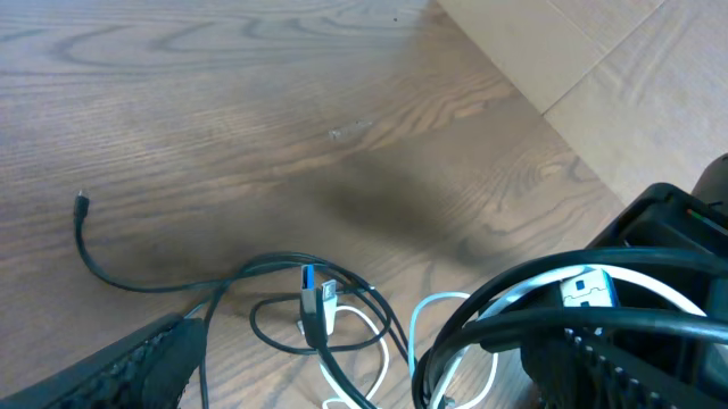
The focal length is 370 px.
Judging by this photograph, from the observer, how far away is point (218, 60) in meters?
0.509

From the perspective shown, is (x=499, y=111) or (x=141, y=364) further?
(x=499, y=111)

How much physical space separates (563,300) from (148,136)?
0.436 m

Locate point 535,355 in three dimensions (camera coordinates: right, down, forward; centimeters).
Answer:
(4.1, 3.7, 9.0)

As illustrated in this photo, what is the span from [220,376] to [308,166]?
261 mm

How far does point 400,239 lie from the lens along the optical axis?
18.82 inches

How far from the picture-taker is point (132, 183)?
1.215 feet

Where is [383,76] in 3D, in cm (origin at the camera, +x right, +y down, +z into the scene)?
(3.1, -22.7, 65.4)

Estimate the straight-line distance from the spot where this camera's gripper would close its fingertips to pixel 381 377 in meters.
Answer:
0.313

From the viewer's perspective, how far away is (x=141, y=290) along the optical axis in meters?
0.325

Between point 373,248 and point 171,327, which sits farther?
point 373,248

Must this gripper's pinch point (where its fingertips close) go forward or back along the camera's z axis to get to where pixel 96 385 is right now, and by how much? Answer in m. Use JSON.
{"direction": "back", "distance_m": 0.034}

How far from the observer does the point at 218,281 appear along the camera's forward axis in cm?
35.7

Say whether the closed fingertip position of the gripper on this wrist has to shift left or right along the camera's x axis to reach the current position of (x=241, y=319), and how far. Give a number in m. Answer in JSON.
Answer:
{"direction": "left", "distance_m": 0.117}

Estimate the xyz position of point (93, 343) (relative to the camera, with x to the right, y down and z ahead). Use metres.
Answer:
(-0.218, 0.111, 0.292)

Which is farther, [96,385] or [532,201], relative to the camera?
[532,201]

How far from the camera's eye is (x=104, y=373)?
0.211 feet

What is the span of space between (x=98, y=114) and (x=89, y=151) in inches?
2.03

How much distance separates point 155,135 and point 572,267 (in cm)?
43.3

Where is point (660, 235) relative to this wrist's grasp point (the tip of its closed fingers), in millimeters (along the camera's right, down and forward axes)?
(102, -23, 31)

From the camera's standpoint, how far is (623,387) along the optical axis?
2.47 inches

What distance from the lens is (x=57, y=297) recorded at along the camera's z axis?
0.297 m

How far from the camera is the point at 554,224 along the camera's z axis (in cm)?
63.8

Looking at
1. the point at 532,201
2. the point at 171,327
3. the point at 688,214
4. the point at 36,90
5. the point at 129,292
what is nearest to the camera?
the point at 171,327

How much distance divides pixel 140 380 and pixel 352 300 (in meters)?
0.344

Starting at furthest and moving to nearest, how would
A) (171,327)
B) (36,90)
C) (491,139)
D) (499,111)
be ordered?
(499,111), (491,139), (36,90), (171,327)

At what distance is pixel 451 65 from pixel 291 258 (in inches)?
22.84
